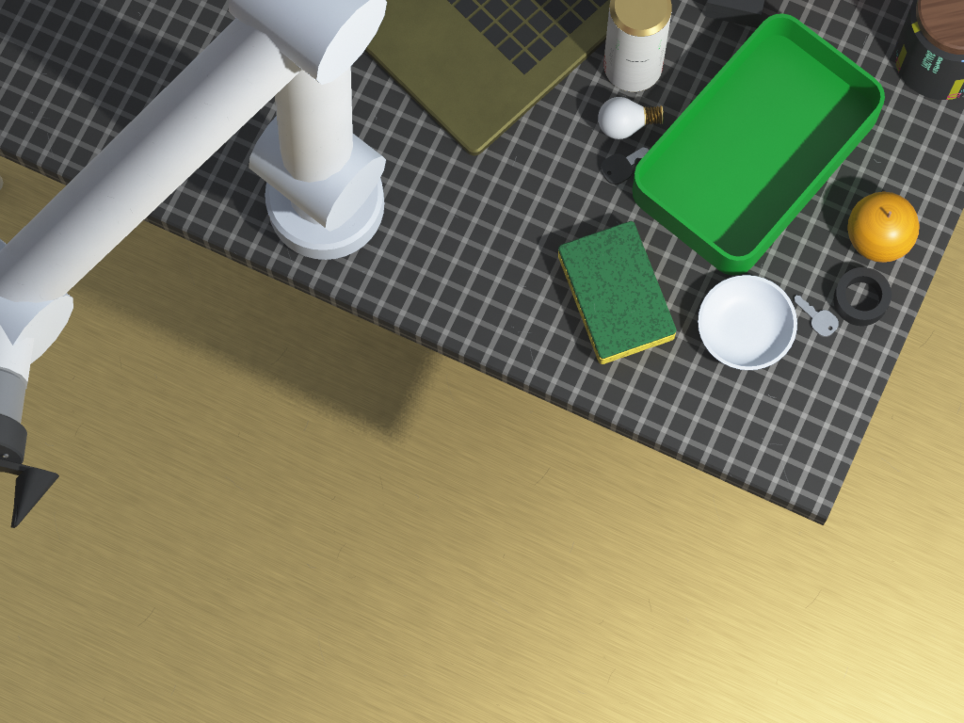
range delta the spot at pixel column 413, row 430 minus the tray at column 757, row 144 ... 0.8 m
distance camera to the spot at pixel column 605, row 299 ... 2.1 m
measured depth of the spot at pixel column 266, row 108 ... 2.2 m
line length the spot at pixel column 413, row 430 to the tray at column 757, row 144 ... 0.9 m
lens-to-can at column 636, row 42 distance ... 2.0 m
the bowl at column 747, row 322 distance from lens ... 2.1 m
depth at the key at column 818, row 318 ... 2.1 m
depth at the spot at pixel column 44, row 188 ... 3.0 m
